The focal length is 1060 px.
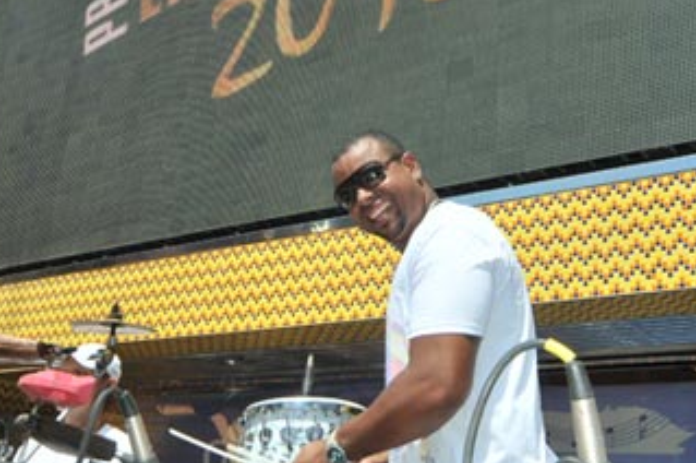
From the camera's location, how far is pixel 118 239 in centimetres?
560

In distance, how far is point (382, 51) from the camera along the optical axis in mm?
4539

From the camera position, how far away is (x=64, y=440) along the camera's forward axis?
79.6 inches

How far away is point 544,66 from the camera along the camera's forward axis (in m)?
3.92

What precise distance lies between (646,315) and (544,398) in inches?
44.2

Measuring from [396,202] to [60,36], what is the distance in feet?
16.2

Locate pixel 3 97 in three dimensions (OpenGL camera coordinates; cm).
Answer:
(-221, 86, -685)

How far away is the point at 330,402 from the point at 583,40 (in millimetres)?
1705

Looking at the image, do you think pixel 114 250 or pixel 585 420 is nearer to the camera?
pixel 585 420

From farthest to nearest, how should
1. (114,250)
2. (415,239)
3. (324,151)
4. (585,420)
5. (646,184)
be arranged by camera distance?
(114,250) → (324,151) → (646,184) → (415,239) → (585,420)

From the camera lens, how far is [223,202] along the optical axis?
5.07 metres

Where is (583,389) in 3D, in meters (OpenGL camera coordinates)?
(0.23, -0.15, -1.04)

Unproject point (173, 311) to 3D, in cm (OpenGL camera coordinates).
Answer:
(-83, -38, -512)

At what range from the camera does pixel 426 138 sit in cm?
423

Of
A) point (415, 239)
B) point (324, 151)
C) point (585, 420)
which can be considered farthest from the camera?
point (324, 151)

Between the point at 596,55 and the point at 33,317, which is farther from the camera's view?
the point at 33,317

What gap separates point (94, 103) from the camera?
19.9 ft

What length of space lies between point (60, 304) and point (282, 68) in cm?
182

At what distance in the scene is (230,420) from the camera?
595 centimetres

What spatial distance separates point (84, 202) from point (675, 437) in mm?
3378

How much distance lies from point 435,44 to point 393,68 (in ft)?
0.74

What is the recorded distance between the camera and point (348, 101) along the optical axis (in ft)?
15.1

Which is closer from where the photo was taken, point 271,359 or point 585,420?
point 585,420
